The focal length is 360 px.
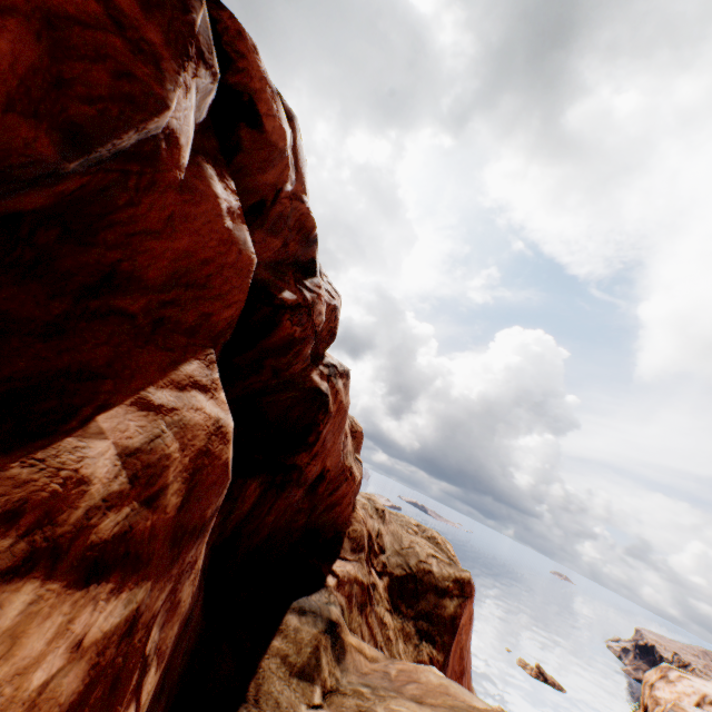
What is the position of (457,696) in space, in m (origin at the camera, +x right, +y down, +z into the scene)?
(2.24, 7.50, 7.83)

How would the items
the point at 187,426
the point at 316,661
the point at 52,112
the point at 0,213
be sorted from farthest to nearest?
the point at 316,661 → the point at 187,426 → the point at 0,213 → the point at 52,112

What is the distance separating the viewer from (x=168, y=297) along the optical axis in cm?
480

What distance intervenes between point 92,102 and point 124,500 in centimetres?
335

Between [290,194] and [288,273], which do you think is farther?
[288,273]

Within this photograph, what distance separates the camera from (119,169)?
3.37 meters

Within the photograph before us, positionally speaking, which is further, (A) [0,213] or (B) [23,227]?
(B) [23,227]

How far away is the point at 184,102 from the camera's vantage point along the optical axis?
3758 millimetres

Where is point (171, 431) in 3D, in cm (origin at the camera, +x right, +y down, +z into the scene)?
(-222, 91, 429)

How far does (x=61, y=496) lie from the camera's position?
2.85m

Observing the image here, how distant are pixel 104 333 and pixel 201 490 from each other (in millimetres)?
2286

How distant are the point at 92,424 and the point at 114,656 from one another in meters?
2.11

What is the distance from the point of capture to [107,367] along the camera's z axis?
155 inches

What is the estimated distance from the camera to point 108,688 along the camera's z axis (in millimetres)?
3223

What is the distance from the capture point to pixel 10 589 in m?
2.45

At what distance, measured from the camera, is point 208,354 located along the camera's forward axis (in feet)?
18.5

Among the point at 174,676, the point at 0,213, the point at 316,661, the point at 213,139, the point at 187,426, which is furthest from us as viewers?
the point at 316,661

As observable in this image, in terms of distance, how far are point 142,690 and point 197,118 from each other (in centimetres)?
659

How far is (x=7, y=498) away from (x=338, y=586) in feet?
34.3

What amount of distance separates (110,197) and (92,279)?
0.95 metres

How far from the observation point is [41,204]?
9.79ft

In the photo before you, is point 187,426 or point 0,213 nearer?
point 0,213

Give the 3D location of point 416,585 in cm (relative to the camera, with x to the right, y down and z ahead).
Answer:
(257, 973, 1507)
